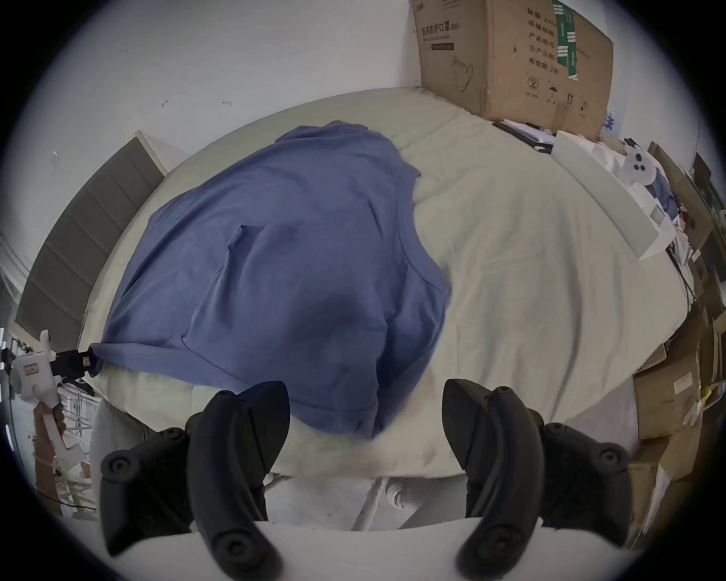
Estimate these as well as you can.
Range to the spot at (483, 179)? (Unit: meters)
0.231 m
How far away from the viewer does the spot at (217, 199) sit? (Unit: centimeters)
30.3 cm
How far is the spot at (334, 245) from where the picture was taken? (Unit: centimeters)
20.4 cm
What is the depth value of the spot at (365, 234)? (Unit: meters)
0.207 m
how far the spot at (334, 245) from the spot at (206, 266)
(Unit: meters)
0.173 m
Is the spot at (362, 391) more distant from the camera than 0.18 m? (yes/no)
no
